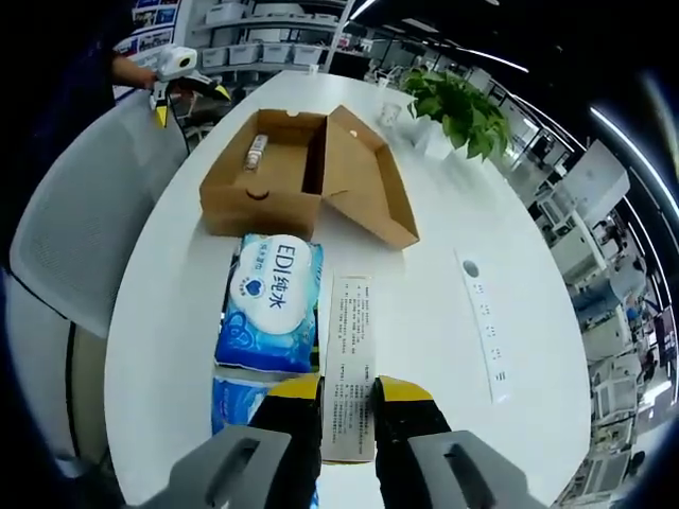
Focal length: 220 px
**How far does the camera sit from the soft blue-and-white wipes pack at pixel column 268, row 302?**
approximately 18.6 centimetres

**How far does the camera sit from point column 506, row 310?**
approximately 37.1 centimetres

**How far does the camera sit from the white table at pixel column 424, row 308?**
approximately 31.7 centimetres

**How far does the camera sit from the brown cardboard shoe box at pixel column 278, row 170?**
approximately 38.2 centimetres

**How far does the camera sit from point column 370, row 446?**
approximately 8.3 centimetres

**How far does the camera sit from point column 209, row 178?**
approximately 22.4 centimetres

